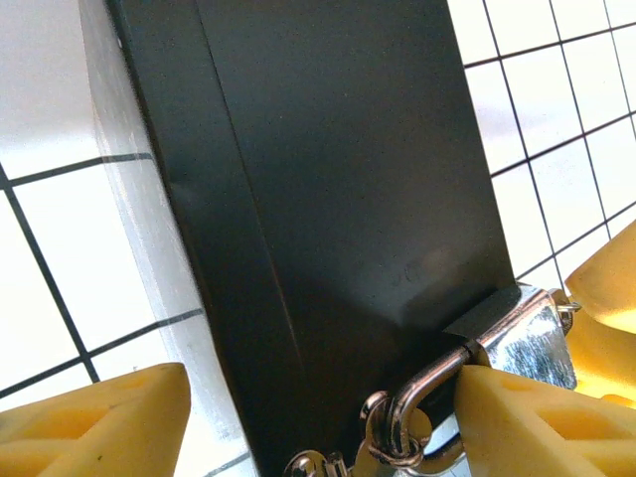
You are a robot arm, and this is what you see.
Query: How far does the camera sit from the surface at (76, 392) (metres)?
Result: 0.075 metres
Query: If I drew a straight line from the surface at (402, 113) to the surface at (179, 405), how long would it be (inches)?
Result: 3.4 inches
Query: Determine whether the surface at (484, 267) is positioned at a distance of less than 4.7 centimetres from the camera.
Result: no
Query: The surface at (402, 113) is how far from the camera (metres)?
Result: 0.097 metres
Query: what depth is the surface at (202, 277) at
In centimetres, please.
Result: 7.4 centimetres
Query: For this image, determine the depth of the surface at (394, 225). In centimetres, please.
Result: 9.4 centimetres
